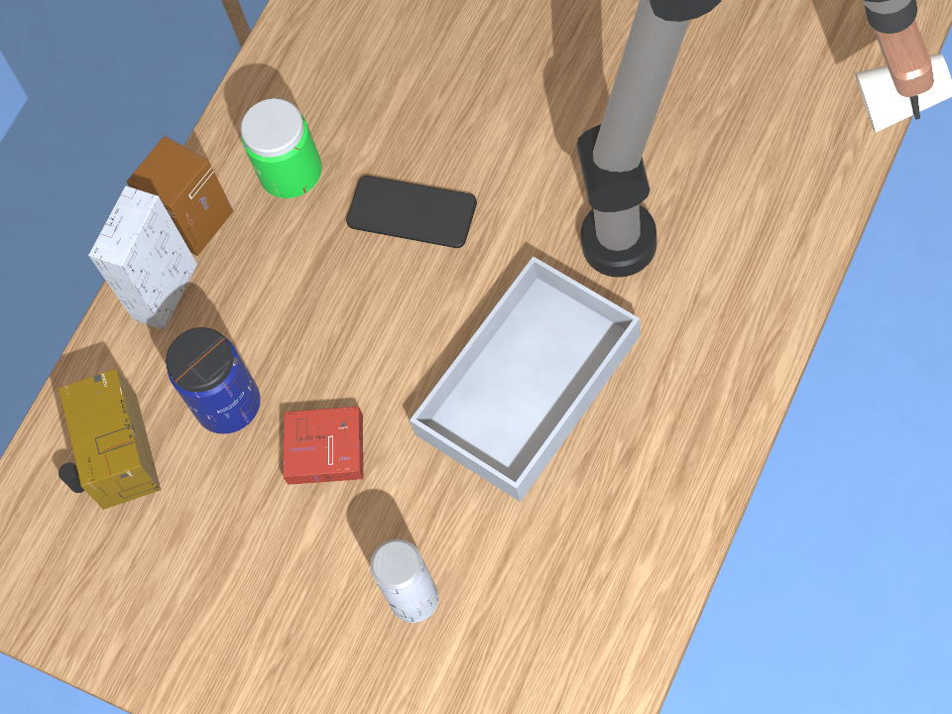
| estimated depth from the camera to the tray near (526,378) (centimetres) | 197 |
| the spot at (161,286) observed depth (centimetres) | 200 |
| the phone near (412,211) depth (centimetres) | 207 |
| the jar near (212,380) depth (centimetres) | 187 |
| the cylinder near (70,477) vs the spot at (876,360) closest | cylinder near (70,477) |
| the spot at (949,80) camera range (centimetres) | 178 |
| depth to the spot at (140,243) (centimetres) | 192 |
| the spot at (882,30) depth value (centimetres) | 168 |
